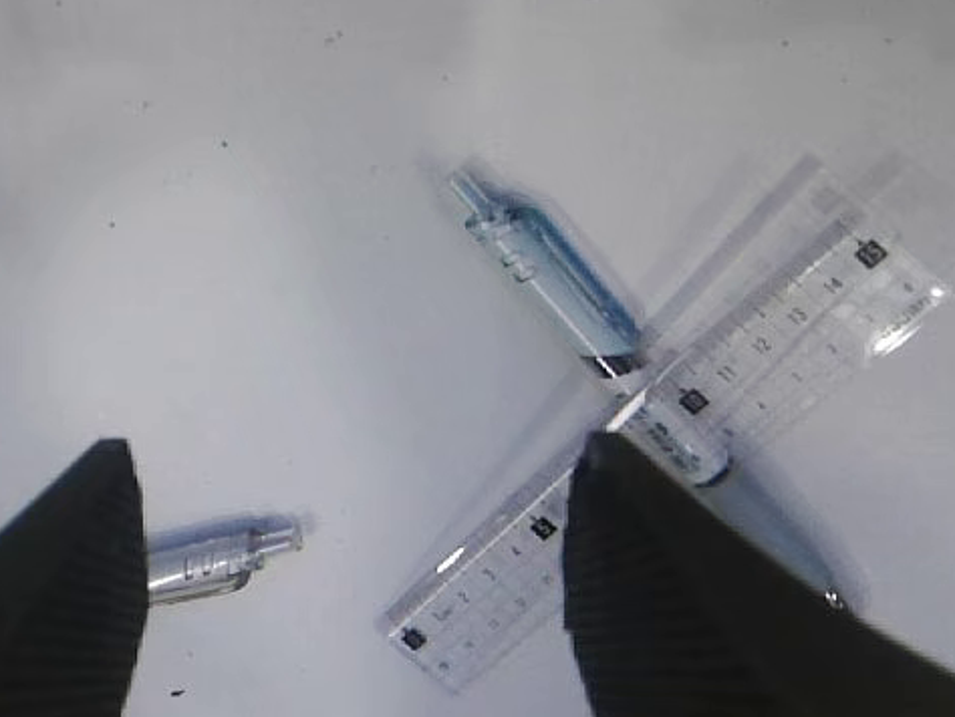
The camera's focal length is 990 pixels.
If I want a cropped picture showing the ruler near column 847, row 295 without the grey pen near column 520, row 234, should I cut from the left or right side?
left
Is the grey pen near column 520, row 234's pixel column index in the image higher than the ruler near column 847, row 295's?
no
